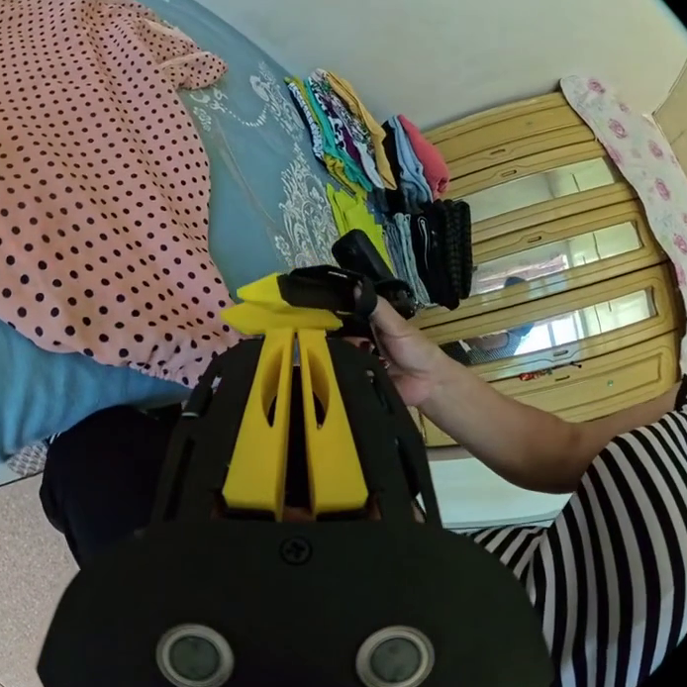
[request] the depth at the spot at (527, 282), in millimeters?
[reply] approx. 1266 millimeters
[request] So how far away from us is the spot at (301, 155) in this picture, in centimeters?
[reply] approx. 57.5 centimeters
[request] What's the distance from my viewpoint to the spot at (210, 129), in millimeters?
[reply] approx. 312 millimeters
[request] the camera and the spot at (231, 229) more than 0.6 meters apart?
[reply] no
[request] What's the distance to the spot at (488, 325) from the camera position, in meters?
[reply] approx. 1.384 meters
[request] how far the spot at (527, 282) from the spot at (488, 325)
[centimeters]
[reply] approx. 30.3 centimeters
